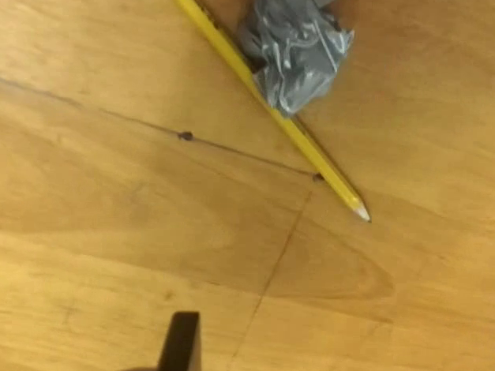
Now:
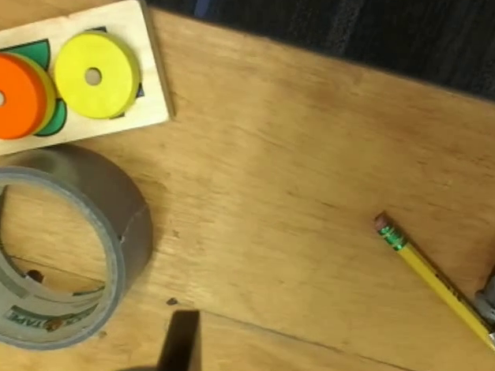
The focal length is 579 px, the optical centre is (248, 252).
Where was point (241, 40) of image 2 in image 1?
out of view
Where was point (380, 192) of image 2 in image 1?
out of view
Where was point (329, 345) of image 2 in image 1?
[63, 95]
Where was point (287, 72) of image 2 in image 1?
out of view
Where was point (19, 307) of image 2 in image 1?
out of view
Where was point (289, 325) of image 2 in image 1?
[6, 66]
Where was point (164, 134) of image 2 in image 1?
out of view
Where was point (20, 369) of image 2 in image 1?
out of view
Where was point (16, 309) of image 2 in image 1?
out of view
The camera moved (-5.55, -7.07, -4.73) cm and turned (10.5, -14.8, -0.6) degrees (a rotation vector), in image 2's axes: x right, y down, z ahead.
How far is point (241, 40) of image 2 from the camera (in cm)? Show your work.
In image 1: out of view, so can't triangulate
Depth: about 26.0 cm
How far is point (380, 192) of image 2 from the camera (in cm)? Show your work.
In image 1: out of view, so can't triangulate
Depth: about 28.0 cm
